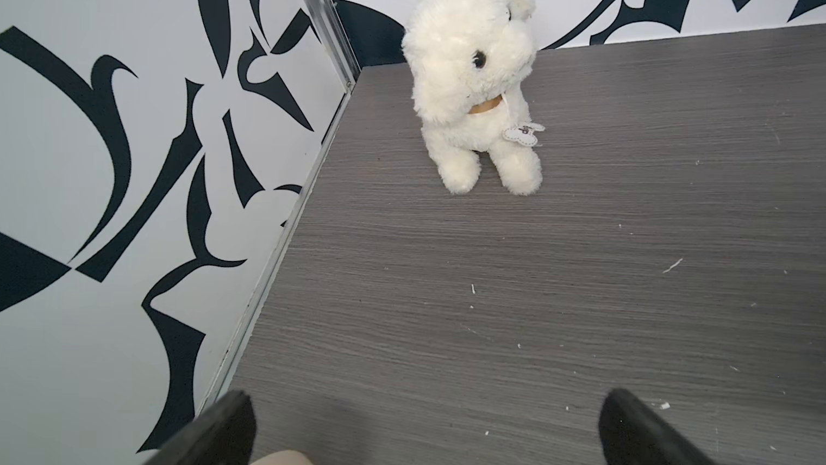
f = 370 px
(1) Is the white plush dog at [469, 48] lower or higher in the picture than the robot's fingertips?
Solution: The white plush dog at [469, 48] is higher in the picture.
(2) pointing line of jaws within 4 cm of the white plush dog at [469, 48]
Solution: no
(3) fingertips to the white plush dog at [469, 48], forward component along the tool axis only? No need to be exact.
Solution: 10 in more.
